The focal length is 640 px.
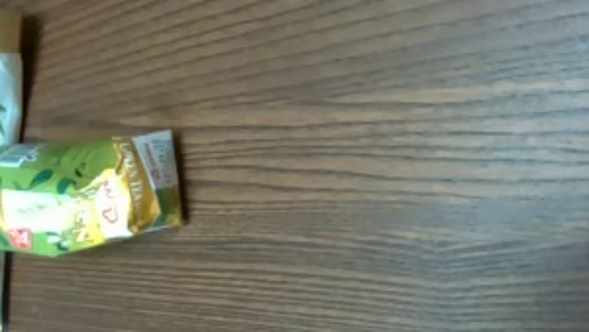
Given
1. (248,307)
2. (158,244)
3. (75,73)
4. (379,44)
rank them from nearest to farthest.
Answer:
(379,44) → (248,307) → (158,244) → (75,73)

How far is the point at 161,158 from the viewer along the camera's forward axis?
0.347m

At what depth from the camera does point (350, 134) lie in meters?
0.324

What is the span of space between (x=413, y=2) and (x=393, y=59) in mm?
28

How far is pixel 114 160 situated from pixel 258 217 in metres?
0.081

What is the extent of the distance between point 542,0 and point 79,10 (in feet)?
0.889

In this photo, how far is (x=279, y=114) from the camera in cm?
34.2

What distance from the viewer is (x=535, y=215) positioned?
0.285 metres

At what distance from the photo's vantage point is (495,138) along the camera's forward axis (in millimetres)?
294

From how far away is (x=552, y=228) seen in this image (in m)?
0.281

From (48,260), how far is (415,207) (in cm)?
24.5

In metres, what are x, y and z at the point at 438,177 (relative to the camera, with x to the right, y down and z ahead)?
(0.069, 0.006, 0.304)

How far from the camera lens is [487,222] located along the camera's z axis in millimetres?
294

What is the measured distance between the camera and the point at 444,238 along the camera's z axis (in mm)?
302

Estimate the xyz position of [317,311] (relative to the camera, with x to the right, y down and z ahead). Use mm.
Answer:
(12, 76, 330)

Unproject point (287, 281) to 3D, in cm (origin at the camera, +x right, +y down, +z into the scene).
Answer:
(-0.3, 6.2, 33.7)

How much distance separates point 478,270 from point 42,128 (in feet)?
0.940

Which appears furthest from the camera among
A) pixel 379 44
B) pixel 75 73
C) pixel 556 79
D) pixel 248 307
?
pixel 75 73

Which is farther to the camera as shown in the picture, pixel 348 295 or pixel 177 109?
pixel 177 109

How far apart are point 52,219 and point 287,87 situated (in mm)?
148

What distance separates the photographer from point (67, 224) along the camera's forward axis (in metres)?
0.346

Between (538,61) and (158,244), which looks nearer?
(538,61)

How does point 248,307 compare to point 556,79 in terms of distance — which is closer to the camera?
point 556,79
